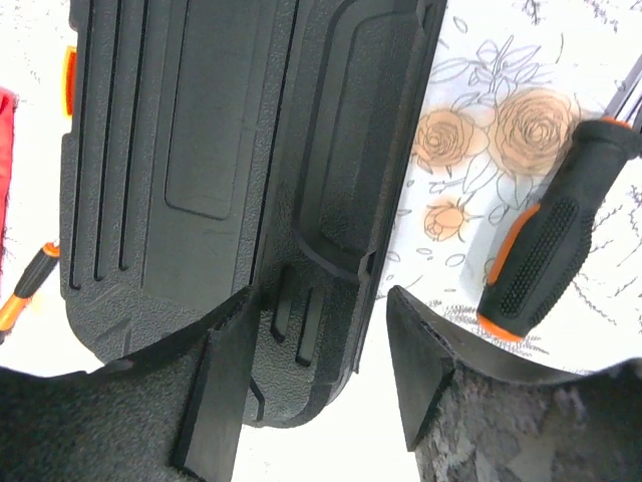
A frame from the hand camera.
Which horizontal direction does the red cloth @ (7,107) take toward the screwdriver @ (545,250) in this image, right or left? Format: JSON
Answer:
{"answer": "right"}
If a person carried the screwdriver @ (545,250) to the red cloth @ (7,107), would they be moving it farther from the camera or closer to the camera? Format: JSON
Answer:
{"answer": "farther"}
